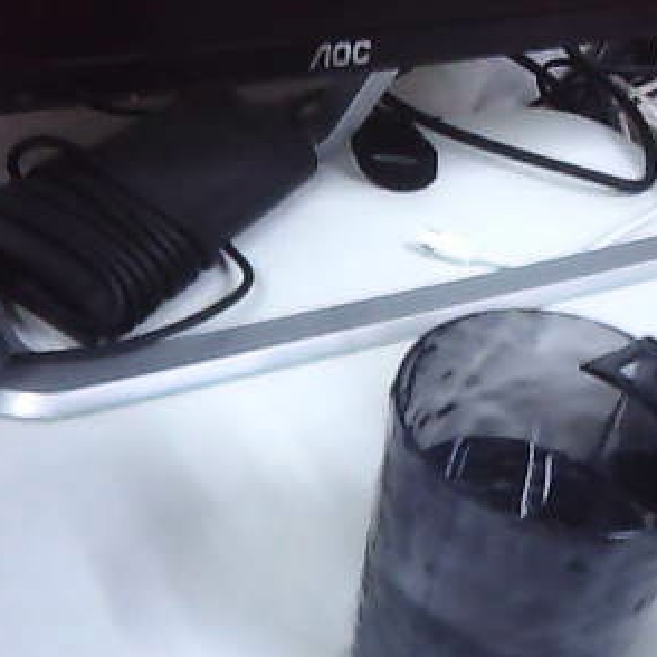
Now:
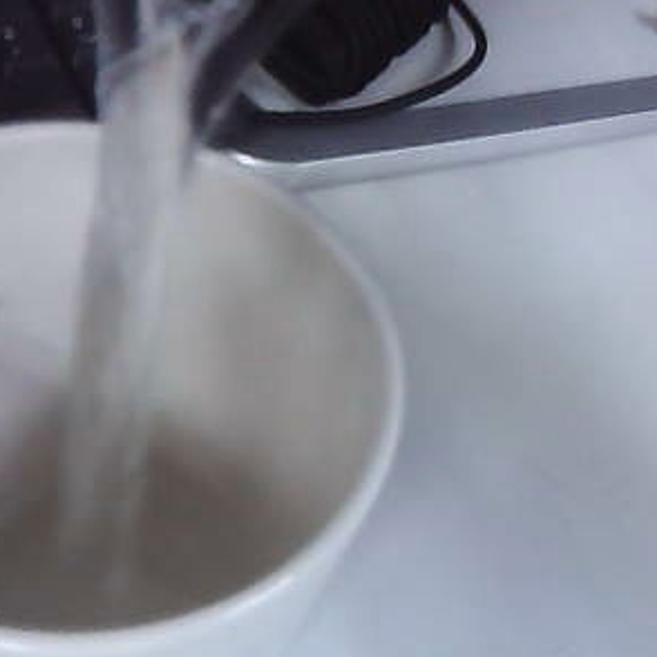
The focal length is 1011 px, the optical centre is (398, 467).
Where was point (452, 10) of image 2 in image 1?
[225, 254]
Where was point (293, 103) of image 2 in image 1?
[67, 342]
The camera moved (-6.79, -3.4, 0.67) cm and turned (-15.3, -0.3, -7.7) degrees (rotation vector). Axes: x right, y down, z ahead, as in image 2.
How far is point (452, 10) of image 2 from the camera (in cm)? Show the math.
In image 1: (225, 254)
Lens distortion: small
Without the rotation = (225, 254) rotated by (15.3, 0.3, 7.7) degrees = (265, -76)
Parallax in x = 265 - 452 = -187 px
Pixels from centre = 265 - 398 = -133 px
Depth = (focal length * move right - pixels from centre * move ahead) / parallax = (1011 * (-6.79) - (-133) * 0.67) / (-187) = (-6864.69 - (-89.11)) / (-187) = -6775.58 / (-187) = 36.2 cm
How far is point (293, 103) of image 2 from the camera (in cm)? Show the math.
In image 1: (67, 342)
Lens distortion: small
Without the rotation = (67, 342) rotated by (15.3, 0.3, 7.7) degrees = (87, 5)
Parallax in x = 87 - 293 = -206 px
Pixels from centre = 87 - 398 = -311 px
Depth = (focal length * move right - pixels from centre * move ahead) / parallax = (1011 * (-6.79) - (-311) * 0.67) / (-206) = (-6864.69 - (-208.37)) / (-206) = -6656.32 / (-206) = 32.3 cm
